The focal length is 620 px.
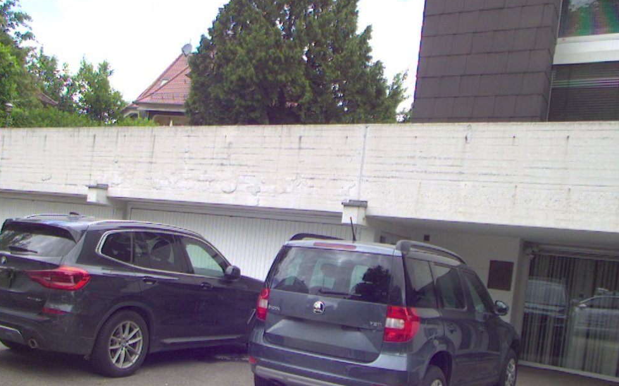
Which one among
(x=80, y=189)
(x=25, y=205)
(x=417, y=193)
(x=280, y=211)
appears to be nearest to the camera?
(x=417, y=193)

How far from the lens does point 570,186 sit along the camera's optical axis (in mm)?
8226

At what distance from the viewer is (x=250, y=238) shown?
11035 millimetres

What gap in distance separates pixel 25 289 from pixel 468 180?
5838mm

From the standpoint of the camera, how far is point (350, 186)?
9597 mm

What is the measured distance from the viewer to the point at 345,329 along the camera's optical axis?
5.18 metres

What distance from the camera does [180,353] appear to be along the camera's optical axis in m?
8.03

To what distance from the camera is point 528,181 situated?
8.46m

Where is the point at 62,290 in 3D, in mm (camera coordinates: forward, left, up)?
(5870, 2405, -899)

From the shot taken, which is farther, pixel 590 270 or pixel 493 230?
pixel 590 270

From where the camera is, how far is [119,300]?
20.6 ft

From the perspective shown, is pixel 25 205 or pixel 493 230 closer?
pixel 493 230

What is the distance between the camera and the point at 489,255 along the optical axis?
1076cm

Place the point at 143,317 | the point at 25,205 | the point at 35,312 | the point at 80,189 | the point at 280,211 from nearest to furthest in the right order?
the point at 35,312 → the point at 143,317 → the point at 280,211 → the point at 80,189 → the point at 25,205

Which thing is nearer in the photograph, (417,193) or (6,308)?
(6,308)

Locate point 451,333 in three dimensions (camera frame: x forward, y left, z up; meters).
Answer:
(5.50, -1.25, -1.20)

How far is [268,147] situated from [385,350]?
589cm

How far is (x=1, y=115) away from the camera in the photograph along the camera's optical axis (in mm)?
15671

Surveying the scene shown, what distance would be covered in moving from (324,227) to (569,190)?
3.79 metres

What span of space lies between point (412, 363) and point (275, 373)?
1.21 metres

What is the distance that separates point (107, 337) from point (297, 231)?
16.0ft

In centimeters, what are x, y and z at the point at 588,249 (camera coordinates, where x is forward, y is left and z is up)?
(1056, -456, -93)

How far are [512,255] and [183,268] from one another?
5810 mm
